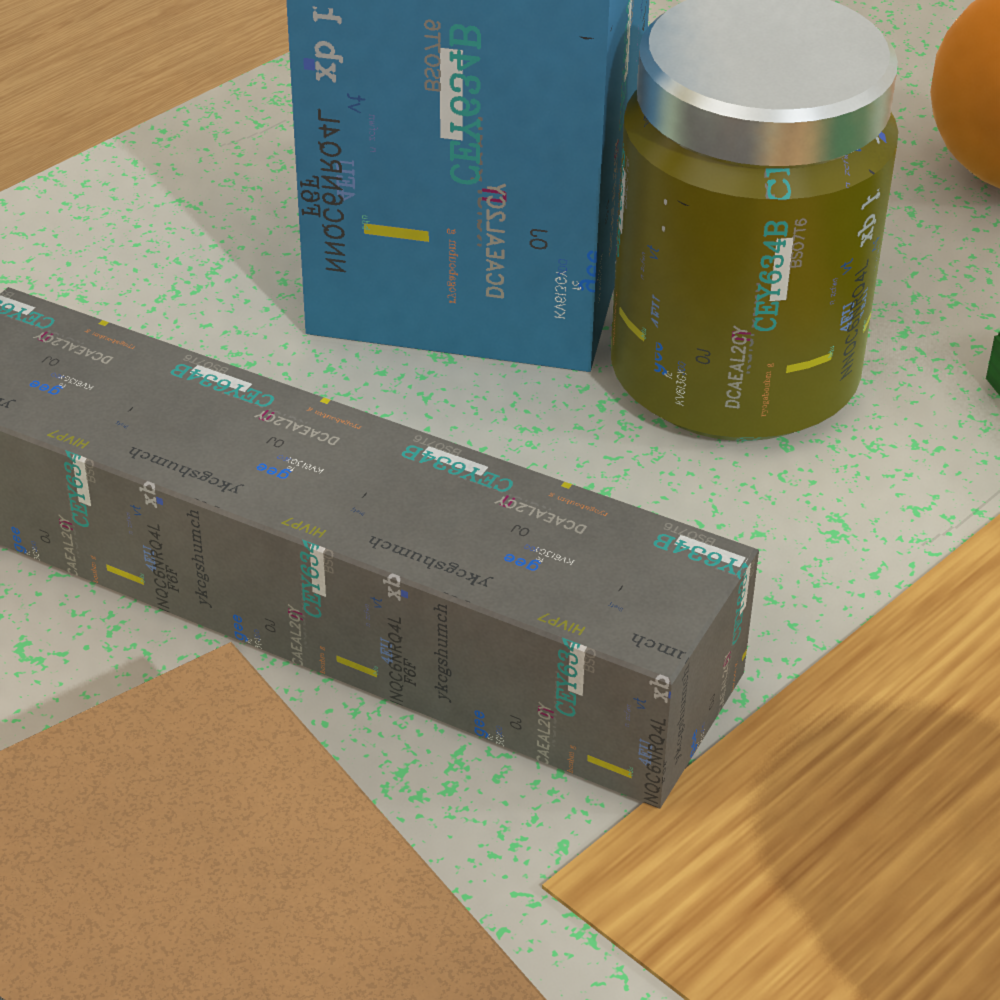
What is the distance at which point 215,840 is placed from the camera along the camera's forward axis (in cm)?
39.2

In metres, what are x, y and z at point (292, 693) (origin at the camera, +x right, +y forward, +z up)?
(-0.045, 0.469, -0.041)

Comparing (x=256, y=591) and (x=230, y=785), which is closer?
(x=230, y=785)

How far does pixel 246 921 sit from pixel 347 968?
0.02 meters

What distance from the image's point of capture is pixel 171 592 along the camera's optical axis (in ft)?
1.57

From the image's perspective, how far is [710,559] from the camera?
1.460 feet

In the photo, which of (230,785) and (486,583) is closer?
(230,785)

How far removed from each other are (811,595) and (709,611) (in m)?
0.07

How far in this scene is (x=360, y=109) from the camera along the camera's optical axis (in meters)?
0.52

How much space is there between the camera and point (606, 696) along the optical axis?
43.0cm

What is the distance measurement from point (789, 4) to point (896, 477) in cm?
11.4

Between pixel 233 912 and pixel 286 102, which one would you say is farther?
pixel 286 102

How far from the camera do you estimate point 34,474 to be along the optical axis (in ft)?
1.57

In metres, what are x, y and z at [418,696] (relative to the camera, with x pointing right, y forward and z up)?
(-0.017, 0.459, -0.041)

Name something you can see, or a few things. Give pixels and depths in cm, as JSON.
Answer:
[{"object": "jar", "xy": [752, 213], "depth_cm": 48.4}]

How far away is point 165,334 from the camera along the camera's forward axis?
0.56 metres

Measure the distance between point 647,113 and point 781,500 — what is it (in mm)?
97

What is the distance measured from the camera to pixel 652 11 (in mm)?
694
